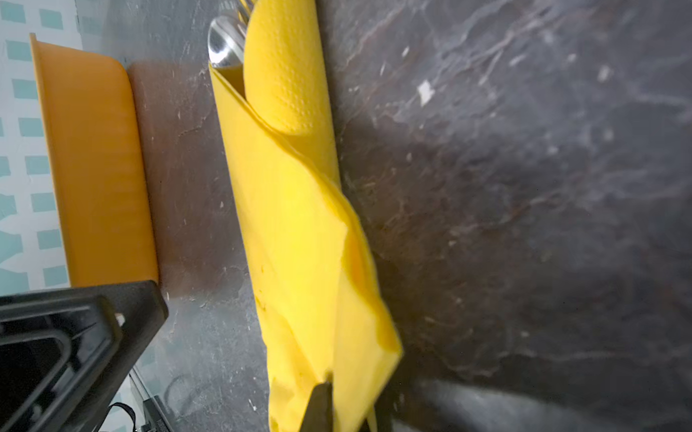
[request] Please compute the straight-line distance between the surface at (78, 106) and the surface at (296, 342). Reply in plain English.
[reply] Around 0.278 m, point to point.
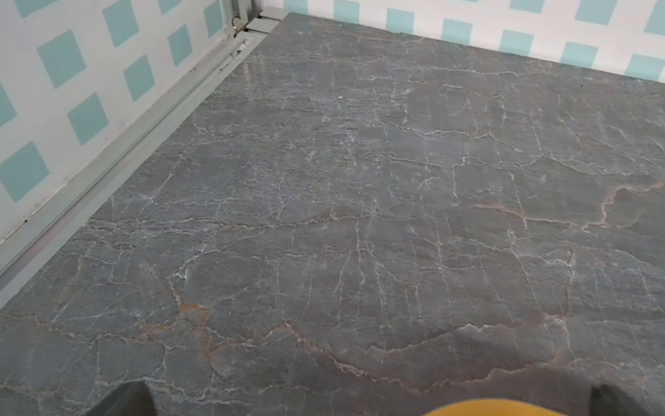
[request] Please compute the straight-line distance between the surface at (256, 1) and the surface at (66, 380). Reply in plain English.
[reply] Around 0.390 m, point to point.
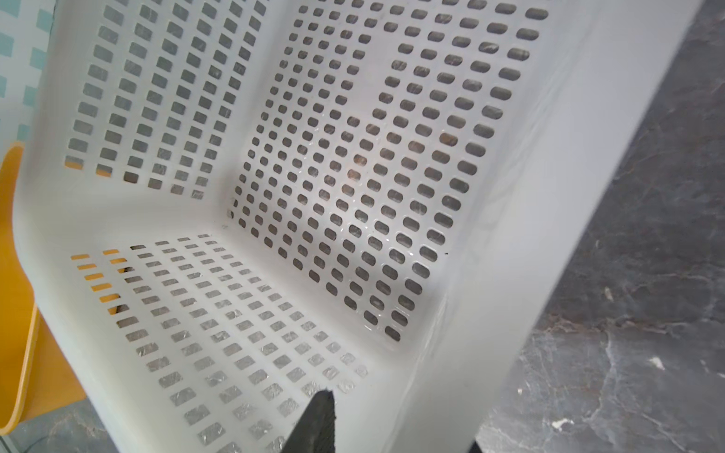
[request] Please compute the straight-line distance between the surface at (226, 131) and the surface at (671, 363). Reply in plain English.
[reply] Around 0.278 m, point to point.
